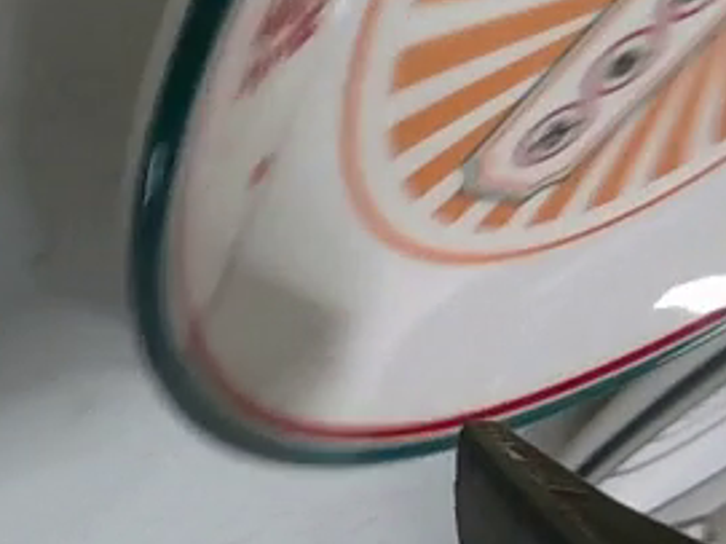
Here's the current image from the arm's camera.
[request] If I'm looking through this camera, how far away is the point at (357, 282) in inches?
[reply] around 6.9 inches
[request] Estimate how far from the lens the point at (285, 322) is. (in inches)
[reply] around 6.7 inches
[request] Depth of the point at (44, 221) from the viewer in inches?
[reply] around 4.8 inches
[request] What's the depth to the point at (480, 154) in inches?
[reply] around 6.4 inches
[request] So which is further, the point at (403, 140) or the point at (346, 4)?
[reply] the point at (403, 140)
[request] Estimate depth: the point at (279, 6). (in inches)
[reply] around 4.4 inches
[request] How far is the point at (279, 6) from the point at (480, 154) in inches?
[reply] around 2.3 inches
